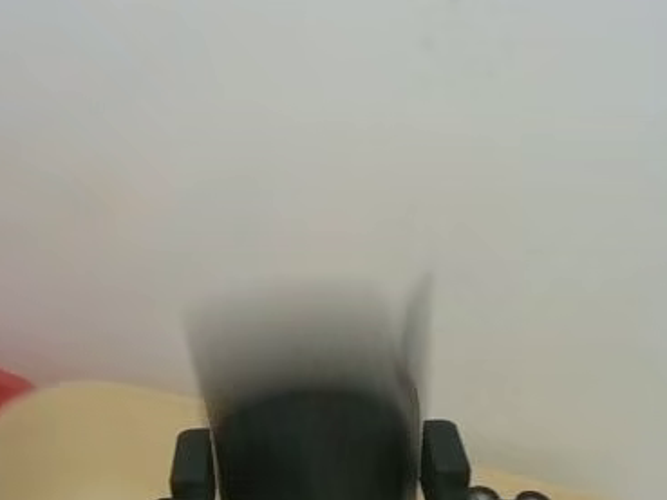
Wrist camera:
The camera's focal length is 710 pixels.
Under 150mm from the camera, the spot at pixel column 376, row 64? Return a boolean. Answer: false
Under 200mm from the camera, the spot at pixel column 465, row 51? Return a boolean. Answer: false
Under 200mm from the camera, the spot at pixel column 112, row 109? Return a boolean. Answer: false
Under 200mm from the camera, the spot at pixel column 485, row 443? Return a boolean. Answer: false
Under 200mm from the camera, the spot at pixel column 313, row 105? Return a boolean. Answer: false
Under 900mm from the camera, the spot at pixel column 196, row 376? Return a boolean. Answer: true
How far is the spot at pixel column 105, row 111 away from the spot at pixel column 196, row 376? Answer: approx. 168mm
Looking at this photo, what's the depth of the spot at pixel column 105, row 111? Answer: approx. 393mm
